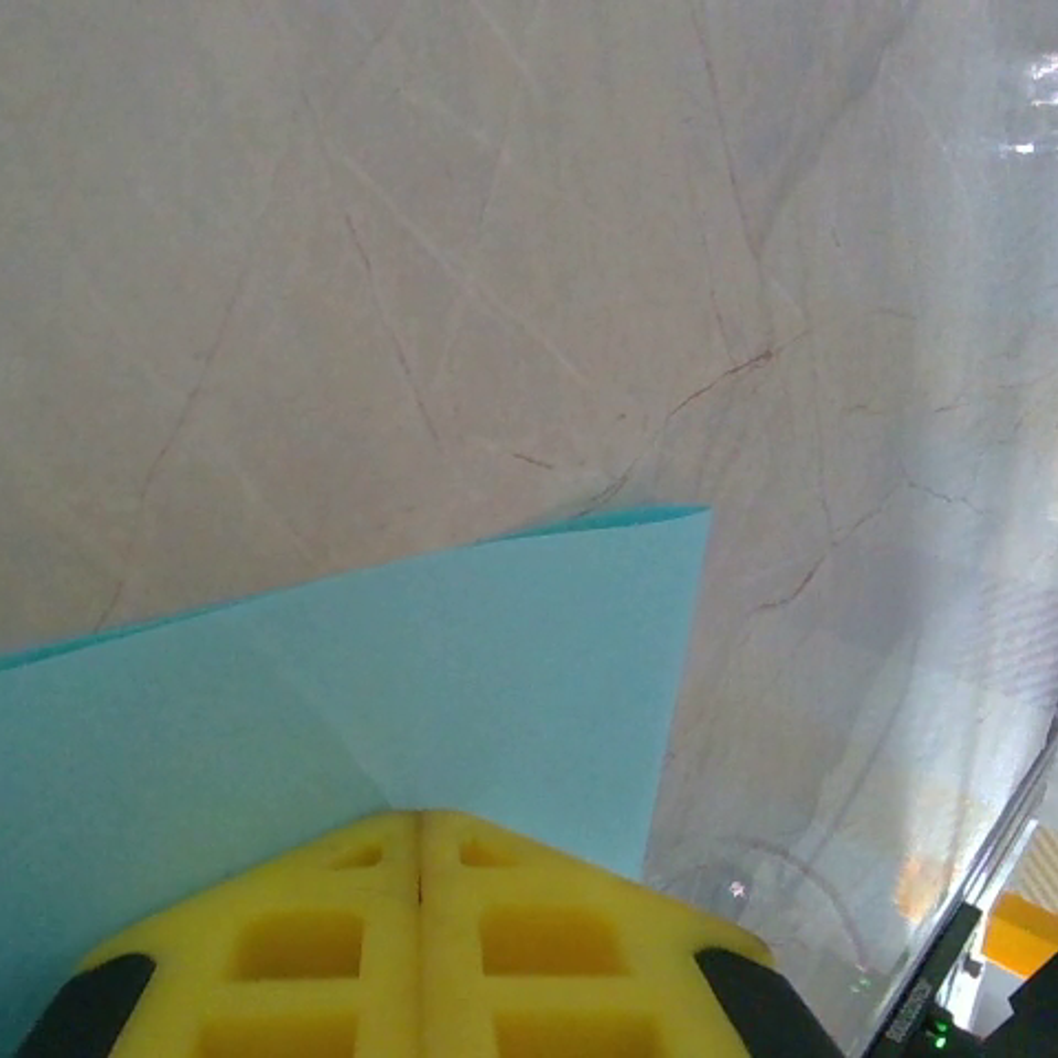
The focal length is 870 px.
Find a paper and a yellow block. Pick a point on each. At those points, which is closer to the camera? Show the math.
Paper: at (5, 810), depth ≈ 6.0 cm
Yellow block: at (1028, 935), depth ≈ 52.1 cm
Compare the depths: 6.0 < 52.1
Closer to the camera: paper
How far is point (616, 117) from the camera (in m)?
0.087
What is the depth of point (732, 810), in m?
0.166
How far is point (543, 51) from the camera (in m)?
0.077
